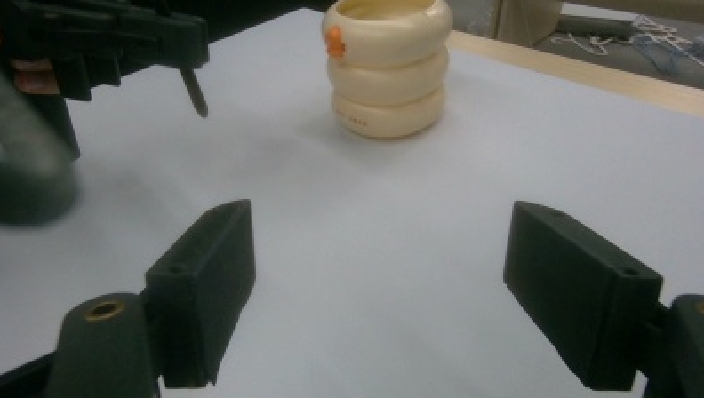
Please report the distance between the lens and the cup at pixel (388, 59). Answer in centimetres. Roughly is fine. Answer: ~28 cm
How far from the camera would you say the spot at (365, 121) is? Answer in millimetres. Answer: ~322 mm
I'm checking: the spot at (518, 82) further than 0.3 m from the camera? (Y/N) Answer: Y
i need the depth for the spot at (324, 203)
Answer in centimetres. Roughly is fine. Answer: ~29 cm
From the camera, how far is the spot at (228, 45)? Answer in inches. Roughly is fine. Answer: ~21 in
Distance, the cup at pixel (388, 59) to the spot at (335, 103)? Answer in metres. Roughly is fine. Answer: ~0.07 m
